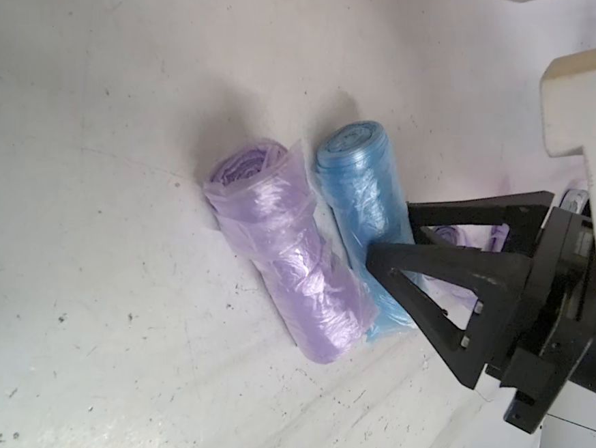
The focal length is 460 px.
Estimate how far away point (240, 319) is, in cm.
21.3
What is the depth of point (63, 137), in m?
0.14
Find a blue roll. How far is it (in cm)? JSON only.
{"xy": [355, 156], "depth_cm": 21.8}
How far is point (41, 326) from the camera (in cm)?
14.9
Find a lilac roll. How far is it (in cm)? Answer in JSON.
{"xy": [260, 194], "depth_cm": 17.0}
